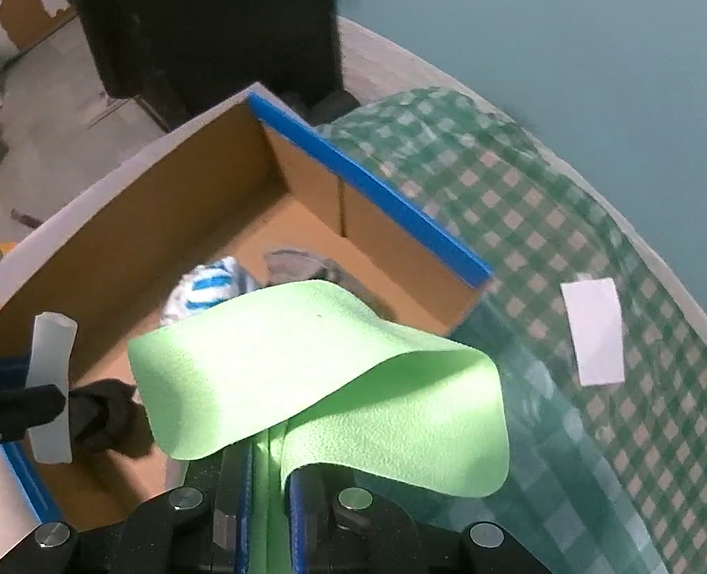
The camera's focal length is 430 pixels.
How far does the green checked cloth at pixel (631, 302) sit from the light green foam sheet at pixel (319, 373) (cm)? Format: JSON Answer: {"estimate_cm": 79.3}
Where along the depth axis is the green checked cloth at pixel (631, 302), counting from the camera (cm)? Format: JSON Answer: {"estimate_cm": 68.3}
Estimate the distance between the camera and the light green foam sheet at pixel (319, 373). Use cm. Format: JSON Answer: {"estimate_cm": 9.7}
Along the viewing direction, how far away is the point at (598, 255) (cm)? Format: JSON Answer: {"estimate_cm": 72.9}
